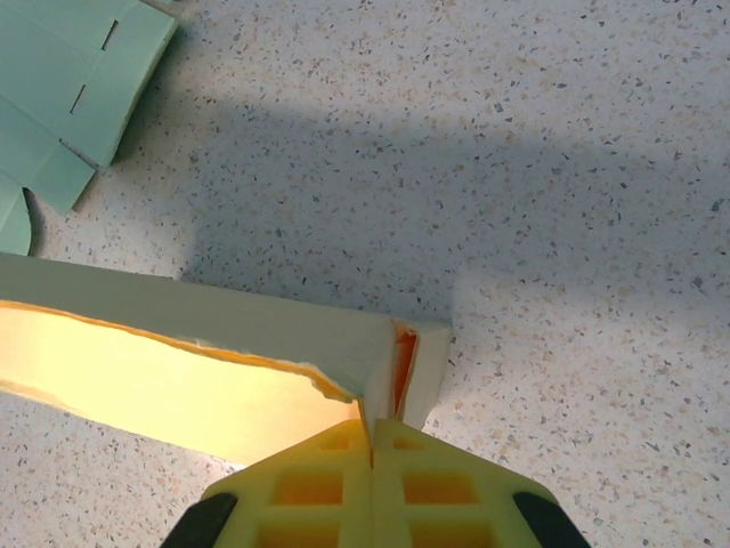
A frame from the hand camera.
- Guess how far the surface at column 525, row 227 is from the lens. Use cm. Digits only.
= 19.9
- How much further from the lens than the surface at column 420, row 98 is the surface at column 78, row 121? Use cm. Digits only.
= 6.5
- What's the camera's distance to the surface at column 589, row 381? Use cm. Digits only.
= 18.7
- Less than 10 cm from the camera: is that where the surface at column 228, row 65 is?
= no
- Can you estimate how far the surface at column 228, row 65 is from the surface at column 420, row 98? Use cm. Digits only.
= 11.5
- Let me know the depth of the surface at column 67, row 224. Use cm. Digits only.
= 27.9
